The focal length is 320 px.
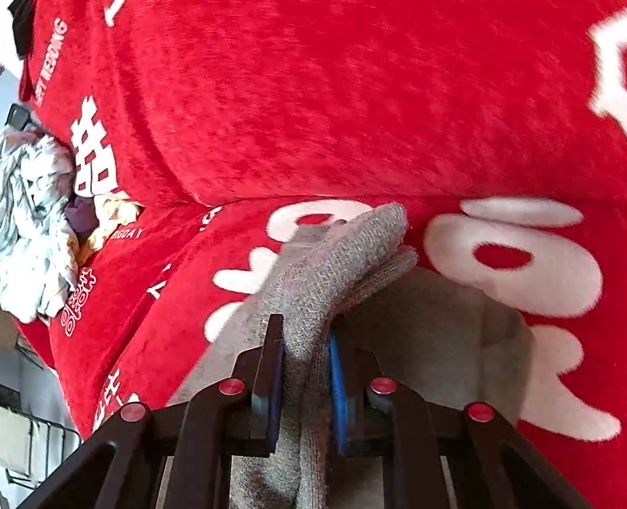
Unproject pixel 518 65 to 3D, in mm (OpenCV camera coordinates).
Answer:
(99, -89, 112)

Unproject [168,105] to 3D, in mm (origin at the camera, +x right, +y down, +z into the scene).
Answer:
(-151, -155, 287)

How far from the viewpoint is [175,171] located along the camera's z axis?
432 millimetres

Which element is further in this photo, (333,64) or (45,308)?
(45,308)

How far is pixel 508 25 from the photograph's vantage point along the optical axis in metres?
0.099

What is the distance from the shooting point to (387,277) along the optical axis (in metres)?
0.133

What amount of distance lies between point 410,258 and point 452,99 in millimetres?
91

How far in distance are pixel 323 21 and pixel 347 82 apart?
4.1 cm

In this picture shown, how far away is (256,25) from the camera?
170mm

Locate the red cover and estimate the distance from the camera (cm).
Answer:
[339, 59], 16.4 cm

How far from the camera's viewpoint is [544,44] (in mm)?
95

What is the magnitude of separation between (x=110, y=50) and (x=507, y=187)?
438mm

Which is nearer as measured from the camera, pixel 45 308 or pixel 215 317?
pixel 215 317

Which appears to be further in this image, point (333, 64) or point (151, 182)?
point (151, 182)

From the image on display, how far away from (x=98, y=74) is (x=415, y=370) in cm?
56.1

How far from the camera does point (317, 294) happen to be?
113mm

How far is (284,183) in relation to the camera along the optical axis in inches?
12.26

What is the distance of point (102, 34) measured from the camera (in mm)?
287
